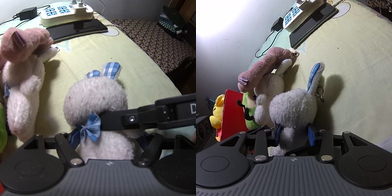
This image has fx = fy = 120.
Question: Distance, the patterned cushion located at 158,42 to the white plush bunny located at 94,102? Say it as you would aloud.
Answer: Sixty-eight centimetres

Question: Which sits further from the lens, the white plush bunny located at 94,102 or the power strip located at 66,12?
Answer: The power strip

Question: Please estimate how far the black phone located at 77,28 lies from the spot at pixel 155,64. Say it as you would aloud.
Answer: Twenty-three centimetres

Question: Find the distance between the spot at pixel 131,117 and the camera. Say it as you would aloud.
Answer: Nine centimetres

